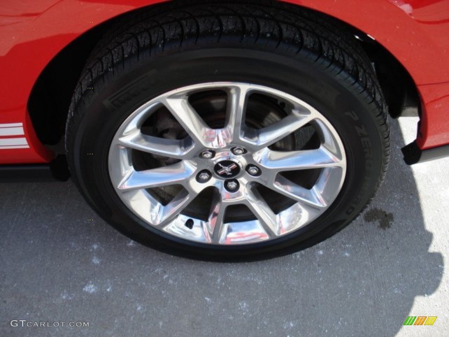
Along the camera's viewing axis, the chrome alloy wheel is 5 ft out.
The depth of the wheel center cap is 5 ft.
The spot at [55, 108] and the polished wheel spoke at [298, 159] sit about 2 ft from each other.
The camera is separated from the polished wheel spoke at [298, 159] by 5 ft.
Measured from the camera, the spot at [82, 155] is 4 ft away.
